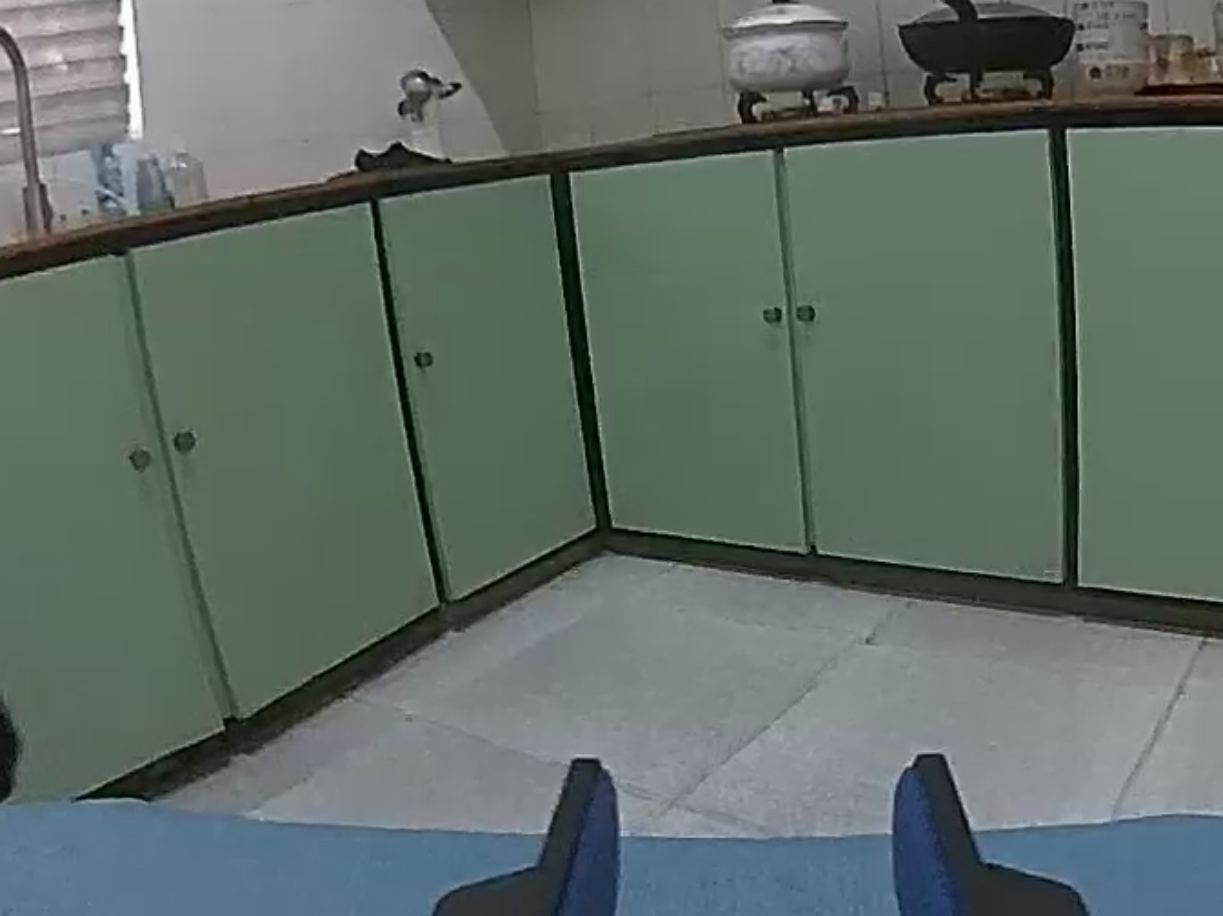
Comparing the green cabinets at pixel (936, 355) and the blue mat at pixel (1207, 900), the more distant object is the green cabinets.
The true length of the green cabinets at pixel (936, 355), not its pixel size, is 0.691 m.
